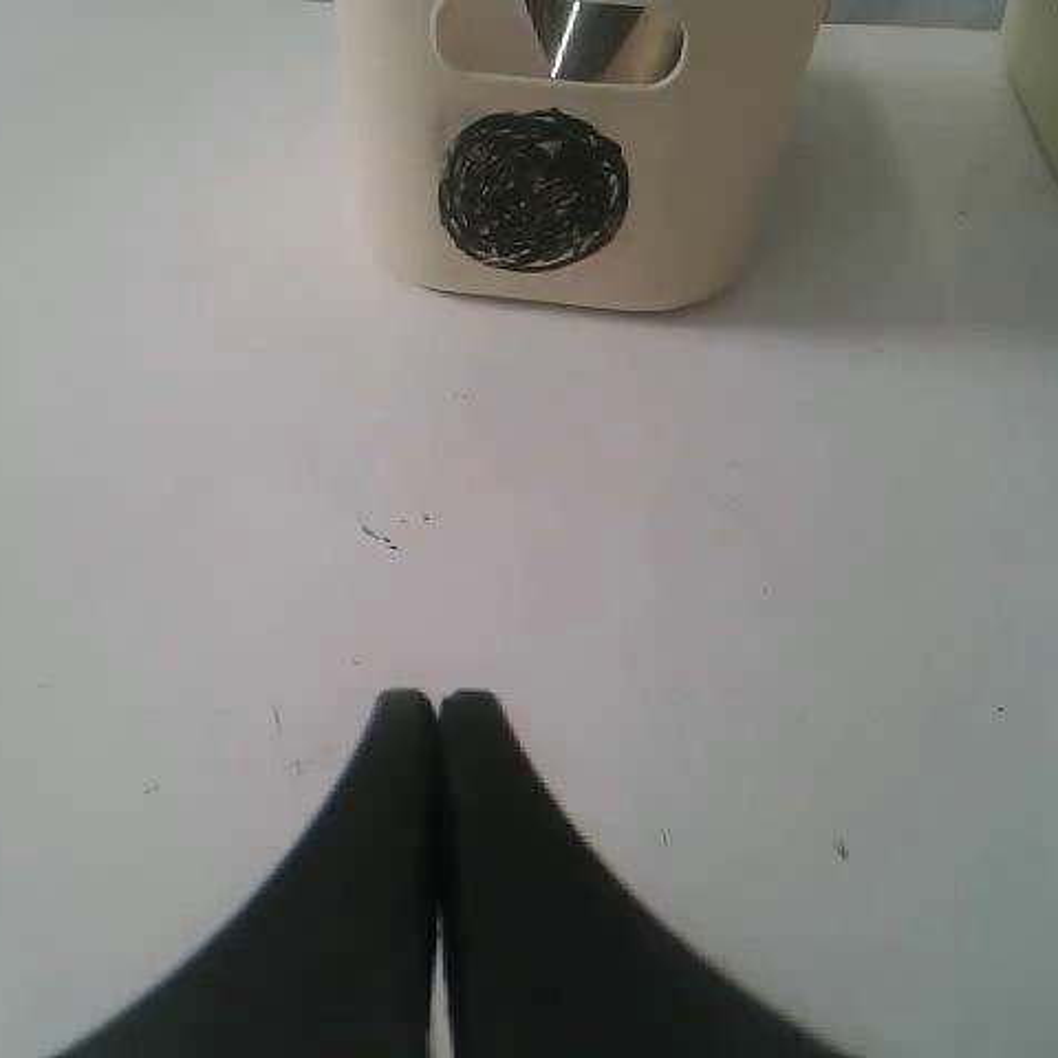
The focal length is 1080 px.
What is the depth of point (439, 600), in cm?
31.3
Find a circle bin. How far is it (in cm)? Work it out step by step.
Position in the image: (569, 153)
Edge pixels: (362, 155), (776, 155)
Size in pixels = 776 − 362 = 414 px
True size ≈ 14.7 cm
Depth = focal length × true size ÷ size in pixels = 1080 × 14.7 ÷ 414 = 38.3 cm
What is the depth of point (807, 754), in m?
0.276
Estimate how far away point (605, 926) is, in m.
0.073
